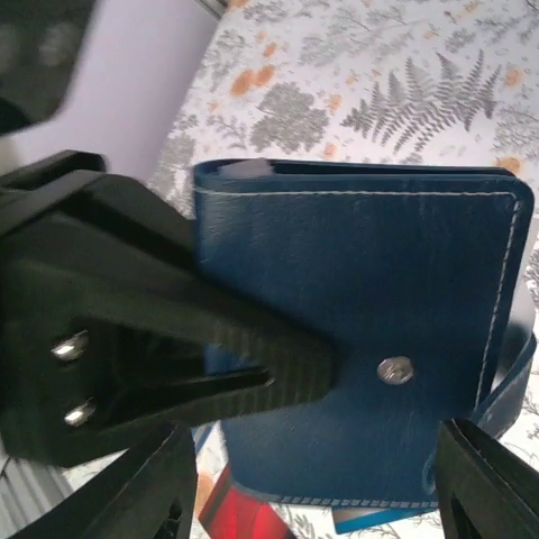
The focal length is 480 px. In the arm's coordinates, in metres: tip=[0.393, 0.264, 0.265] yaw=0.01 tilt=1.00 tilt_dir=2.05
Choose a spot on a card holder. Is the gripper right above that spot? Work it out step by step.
Card holder: at (374, 249)
Where the gripper would land: (428, 455)
Error right in the picture ≈ 0.011 m (as if seen from straight overhead; perspective puts the point's pixel left of the landing spot)
Error up in the picture ≈ 0.042 m
Picture right, in the arm's axes = (cos(yaw), sin(yaw)) = (cos(0.01), sin(0.01)) = (1.000, 0.010)
Picture up, in the arm's axes = (-sin(yaw), cos(yaw)) = (-0.010, 1.000)
Move = error right × picture right + error up × picture up = 0.011 × (1.000, 0.010) + 0.042 × (-0.010, 1.000) = (0.011, 0.042) m
New position = tip + move = (0.393, 0.264) + (0.011, 0.042) = (0.404, 0.306) m
Distance to move = √(0.011² + 0.042²) = 0.043 m
Lined up (within 0.02 m)? 0.043 ≥ 0.02, so no
